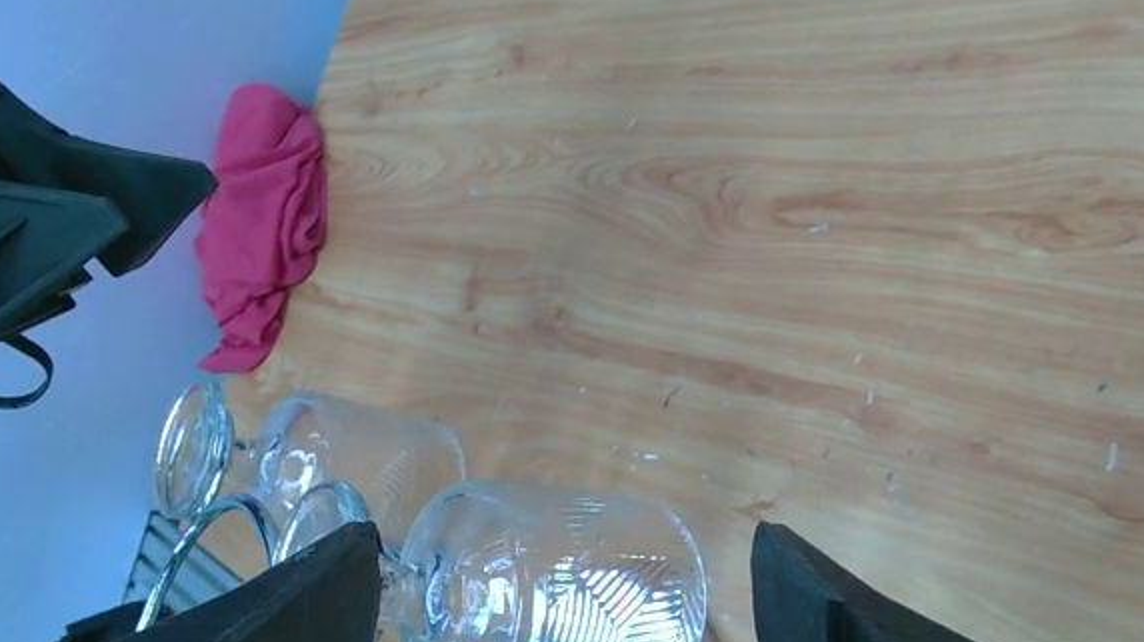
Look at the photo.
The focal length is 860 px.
distance from camera to the pink cloth? In millimetres, please.
760
length the pink cloth please
In millimetres, please.
258
